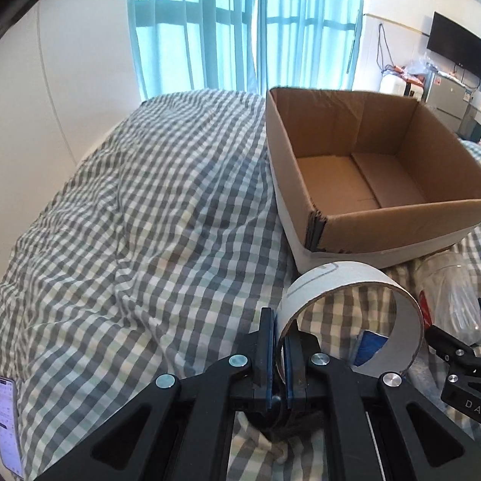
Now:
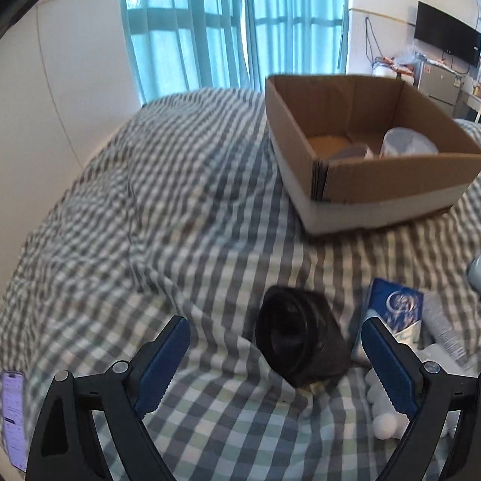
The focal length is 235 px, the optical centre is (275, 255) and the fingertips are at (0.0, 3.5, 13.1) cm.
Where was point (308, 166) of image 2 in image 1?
[304, 215]
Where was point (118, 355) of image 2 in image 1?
[106, 390]
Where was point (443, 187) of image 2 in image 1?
[449, 232]
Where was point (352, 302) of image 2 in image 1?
[337, 353]
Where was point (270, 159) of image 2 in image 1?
[266, 181]
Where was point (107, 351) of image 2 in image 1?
[96, 386]
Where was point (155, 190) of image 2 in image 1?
[144, 208]
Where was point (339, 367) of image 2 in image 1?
[315, 425]
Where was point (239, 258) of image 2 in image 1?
[224, 302]
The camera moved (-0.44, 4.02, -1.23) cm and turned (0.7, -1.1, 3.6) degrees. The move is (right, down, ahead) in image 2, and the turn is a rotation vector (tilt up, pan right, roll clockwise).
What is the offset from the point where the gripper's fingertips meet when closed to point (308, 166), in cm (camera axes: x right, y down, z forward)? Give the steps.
Same point in image 1: (304, 215)
Lens distortion: too large to triangulate
Estimated depth ≈ 15.6 cm
Right of the camera ≈ 2.4 cm
Down from the camera ≈ -6.3 cm
From the fingertips = (right, down, depth) − fingertips = (2.4, -6.3, 15.6) − (0.0, 3.5, 13.1) = (2.4, -9.8, 2.5) cm
Would the fingertips close on that exact spot? no
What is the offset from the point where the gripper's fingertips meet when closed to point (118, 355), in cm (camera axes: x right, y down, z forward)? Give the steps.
Same point in image 1: (106, 390)
Lens distortion: too large to triangulate
Estimated depth ≈ 14.2 cm
Right of the camera ≈ -12.3 cm
Down from the camera ≈ 7.8 cm
From the fingertips = (right, down, depth) − fingertips = (-12.3, 7.8, 14.2) − (0.0, 3.5, 13.1) = (-12.3, 4.3, 1.1) cm
Would the fingertips close on that exact spot? no
